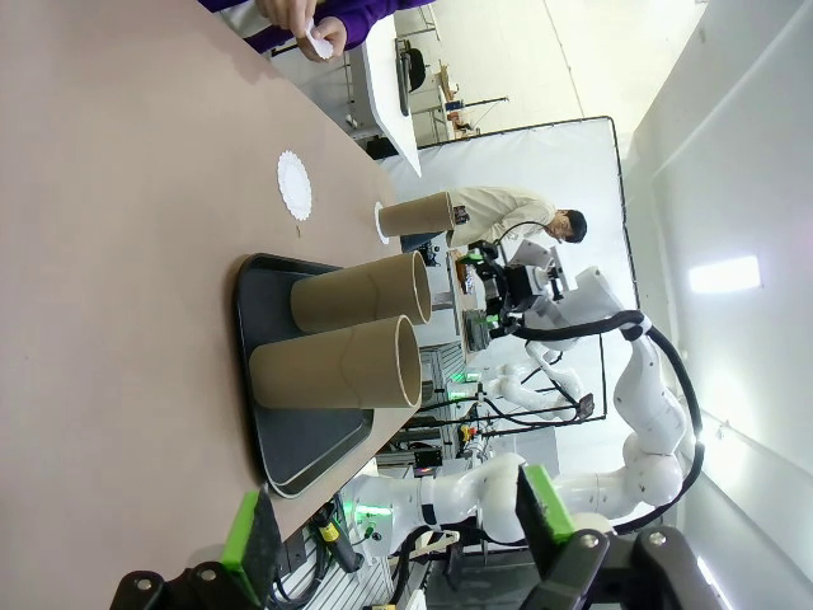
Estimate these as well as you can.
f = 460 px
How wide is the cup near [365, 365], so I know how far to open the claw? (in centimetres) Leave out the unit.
7.0
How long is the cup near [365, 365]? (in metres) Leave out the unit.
0.164
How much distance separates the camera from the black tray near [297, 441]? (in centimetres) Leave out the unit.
50.9
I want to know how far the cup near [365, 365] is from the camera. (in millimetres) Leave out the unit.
383
